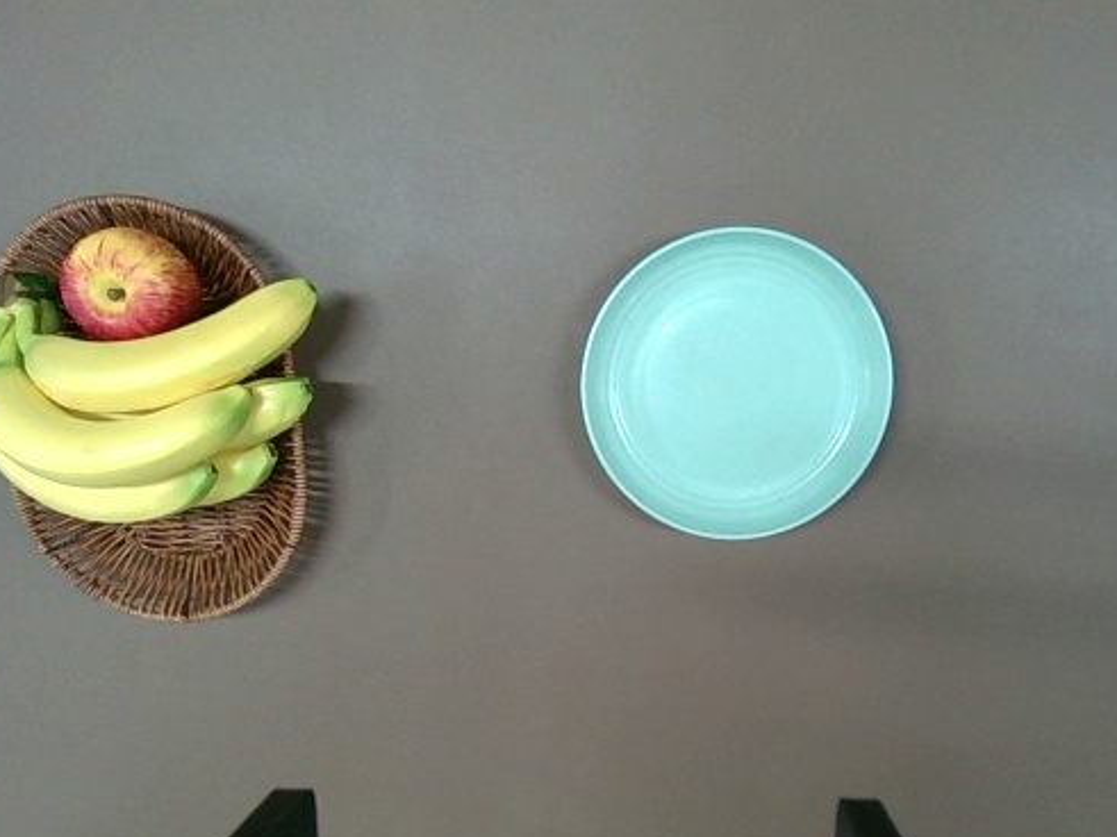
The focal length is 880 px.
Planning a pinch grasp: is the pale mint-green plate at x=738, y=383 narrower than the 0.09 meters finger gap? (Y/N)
N
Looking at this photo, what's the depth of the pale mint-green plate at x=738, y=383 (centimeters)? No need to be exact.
about 59 centimeters
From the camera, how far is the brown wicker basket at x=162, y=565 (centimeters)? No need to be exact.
about 62 centimeters
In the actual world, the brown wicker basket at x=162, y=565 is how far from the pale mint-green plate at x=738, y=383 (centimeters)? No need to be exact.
about 42 centimeters
